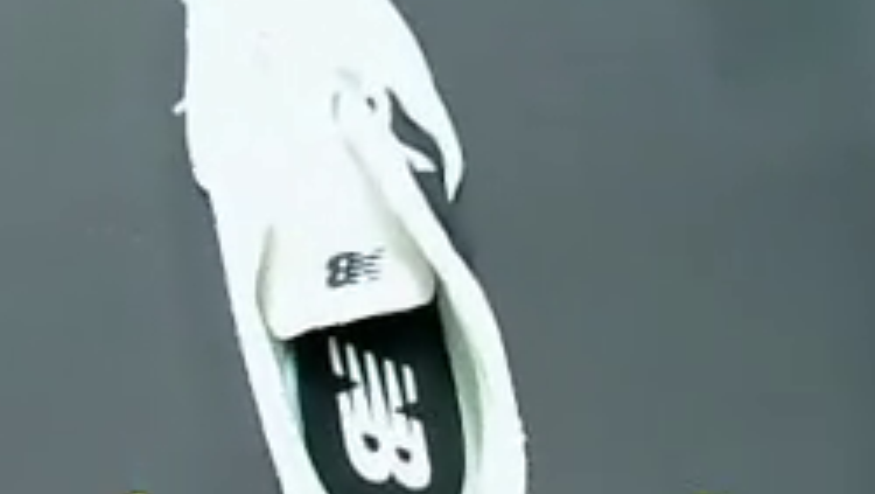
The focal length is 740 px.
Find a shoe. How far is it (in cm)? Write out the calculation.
Position in the image: (320, 134)
Edge pixels: (229, 297), (450, 240)
Size in pixels = √((450 - 229)² + (297 - 240)²) = 228 px
Physical size ≈ 7.3 cm
Depth = focal length × physical size / size in pixels = 740 × 7.3 / 228 = 23.7 cm
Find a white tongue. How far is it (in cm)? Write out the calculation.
Position in the image: (344, 261)
Edge pixels: (314, 149), (355, 319)
Size in pixels = √((355 - 314)² + (319 - 149)²) = 175 px
Physical size ≈ 5.9 cm
Depth = focal length × physical size / size in pixels = 740 × 5.9 / 175 = 24.9 cm
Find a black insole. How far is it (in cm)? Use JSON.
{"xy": [383, 415], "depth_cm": 26.3}
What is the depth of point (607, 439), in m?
0.305
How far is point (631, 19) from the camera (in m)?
0.366
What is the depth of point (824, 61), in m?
0.371
